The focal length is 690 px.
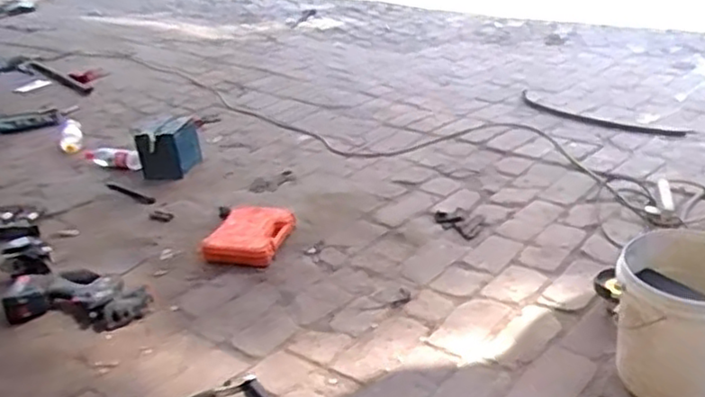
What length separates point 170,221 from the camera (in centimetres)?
216.1

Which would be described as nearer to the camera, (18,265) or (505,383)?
(505,383)

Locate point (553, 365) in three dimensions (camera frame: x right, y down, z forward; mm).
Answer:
(414, 344, 1392)

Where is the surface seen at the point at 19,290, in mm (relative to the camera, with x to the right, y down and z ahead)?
(-809, 224, 1712)

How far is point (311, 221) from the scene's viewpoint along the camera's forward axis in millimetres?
2097

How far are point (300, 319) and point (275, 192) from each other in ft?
2.455

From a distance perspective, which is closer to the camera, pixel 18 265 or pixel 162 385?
pixel 162 385

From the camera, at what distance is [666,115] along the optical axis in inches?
104.41

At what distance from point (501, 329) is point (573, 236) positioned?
473mm

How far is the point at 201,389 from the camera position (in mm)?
1428

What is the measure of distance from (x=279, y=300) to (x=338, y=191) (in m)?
0.644

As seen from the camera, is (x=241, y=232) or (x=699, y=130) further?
(x=699, y=130)

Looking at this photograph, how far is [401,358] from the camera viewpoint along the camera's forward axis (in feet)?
4.794

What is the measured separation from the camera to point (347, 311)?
5.364ft

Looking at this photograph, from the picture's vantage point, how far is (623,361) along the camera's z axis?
129.7 centimetres

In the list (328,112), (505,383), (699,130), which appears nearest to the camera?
(505,383)

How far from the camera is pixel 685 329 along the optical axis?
113.6 centimetres

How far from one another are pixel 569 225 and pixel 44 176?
185.6 cm

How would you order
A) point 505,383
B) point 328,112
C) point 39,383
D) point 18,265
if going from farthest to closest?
point 328,112 > point 18,265 > point 39,383 > point 505,383

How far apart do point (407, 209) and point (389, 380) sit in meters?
0.803

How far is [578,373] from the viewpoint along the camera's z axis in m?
1.357

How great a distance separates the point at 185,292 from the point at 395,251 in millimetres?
564

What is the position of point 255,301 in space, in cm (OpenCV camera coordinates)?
(-24.1, 25.6, 171.9)
